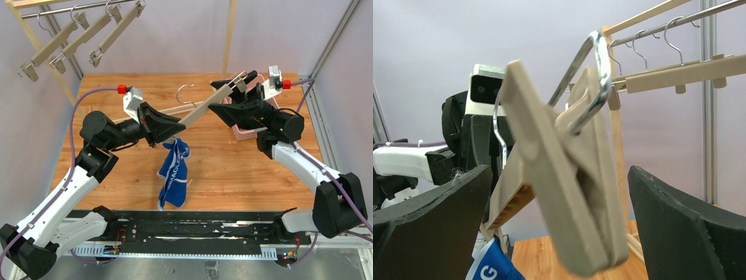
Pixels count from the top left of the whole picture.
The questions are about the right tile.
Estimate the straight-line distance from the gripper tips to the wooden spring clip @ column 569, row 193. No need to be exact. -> 0.08 m
